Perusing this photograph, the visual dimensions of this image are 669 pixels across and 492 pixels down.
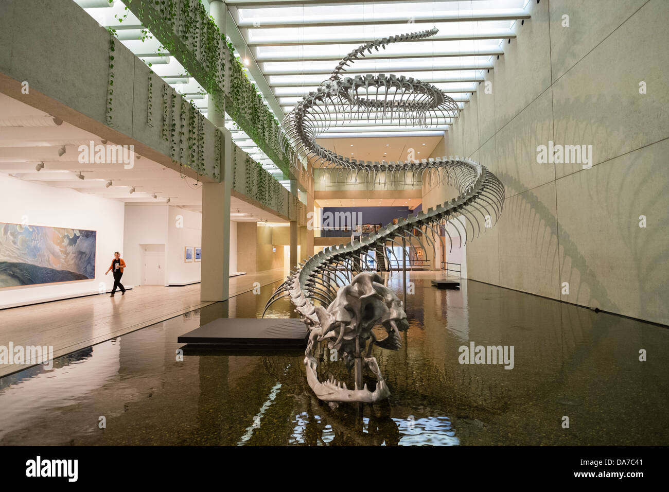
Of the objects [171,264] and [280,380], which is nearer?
[280,380]

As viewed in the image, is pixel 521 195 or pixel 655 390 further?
pixel 521 195

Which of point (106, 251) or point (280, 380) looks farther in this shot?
point (106, 251)

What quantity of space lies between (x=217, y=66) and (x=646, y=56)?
884cm

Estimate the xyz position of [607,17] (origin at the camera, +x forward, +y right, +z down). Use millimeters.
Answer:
(6574, 5058, -4238)

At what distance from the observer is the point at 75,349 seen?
4.61 metres

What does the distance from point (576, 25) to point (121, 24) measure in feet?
31.9

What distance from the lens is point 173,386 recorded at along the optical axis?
323 centimetres

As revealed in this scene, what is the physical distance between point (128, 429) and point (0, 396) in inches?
62.8

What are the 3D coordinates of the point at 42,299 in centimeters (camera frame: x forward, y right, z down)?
(940, -772, 142)

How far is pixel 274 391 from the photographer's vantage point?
121 inches

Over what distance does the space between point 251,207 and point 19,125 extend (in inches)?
371

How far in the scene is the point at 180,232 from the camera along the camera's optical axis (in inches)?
604

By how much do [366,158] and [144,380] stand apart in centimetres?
2098

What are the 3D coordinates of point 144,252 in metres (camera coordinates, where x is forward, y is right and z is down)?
(14.77, -7.91, 0.29)

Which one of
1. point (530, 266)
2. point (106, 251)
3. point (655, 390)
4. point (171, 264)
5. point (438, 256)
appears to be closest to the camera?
point (655, 390)

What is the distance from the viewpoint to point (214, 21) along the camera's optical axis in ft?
29.6

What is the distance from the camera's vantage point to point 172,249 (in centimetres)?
1473

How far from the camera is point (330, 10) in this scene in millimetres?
9984

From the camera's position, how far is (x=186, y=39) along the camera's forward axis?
747 centimetres

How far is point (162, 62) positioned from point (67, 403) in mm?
8394

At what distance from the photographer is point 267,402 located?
2.83 meters

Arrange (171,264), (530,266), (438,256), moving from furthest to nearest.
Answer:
(438,256) > (171,264) > (530,266)
